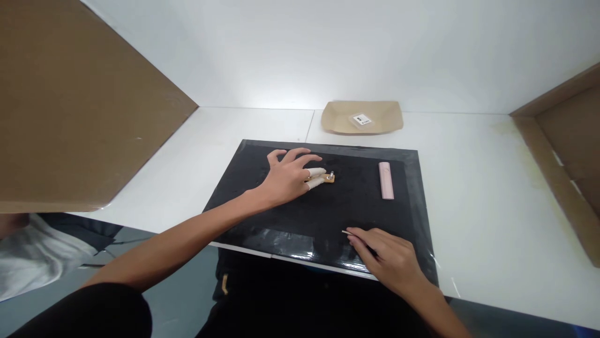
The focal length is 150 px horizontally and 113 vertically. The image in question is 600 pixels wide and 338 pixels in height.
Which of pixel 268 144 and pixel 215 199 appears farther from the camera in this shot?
pixel 268 144

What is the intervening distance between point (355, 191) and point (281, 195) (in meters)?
0.163

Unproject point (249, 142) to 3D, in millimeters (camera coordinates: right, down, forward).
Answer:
(-149, -92, 409)

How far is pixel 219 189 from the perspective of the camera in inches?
13.73

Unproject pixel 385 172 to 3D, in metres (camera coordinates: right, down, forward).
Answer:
(0.172, 0.013, 0.308)

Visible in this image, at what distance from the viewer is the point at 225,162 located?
39.0 centimetres

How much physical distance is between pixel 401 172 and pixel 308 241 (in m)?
0.269

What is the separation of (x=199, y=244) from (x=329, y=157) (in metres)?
0.317

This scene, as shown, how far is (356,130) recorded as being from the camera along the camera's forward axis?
0.379 m

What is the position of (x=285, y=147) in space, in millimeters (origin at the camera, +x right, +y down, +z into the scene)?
(-46, -73, 392)

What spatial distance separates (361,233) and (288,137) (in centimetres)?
33.0

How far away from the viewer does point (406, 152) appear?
1.134ft

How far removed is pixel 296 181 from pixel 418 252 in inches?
10.28

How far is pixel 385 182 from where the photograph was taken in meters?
0.302

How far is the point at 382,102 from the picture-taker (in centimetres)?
37.7

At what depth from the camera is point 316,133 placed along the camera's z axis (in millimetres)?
403

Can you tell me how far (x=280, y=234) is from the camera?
0.940 feet

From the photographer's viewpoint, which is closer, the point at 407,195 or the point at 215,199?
the point at 407,195

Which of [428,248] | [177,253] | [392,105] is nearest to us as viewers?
[177,253]

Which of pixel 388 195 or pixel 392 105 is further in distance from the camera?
pixel 392 105

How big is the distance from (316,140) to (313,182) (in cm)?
17.3

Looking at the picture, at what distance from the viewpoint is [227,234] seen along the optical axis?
297 mm

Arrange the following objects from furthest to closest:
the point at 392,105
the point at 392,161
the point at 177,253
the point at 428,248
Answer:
the point at 392,105
the point at 392,161
the point at 428,248
the point at 177,253
